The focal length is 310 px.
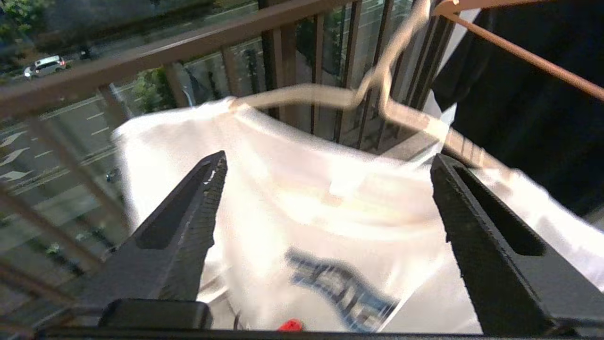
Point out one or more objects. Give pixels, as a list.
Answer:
- collar (331, 189)

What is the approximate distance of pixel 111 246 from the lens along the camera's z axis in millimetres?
861
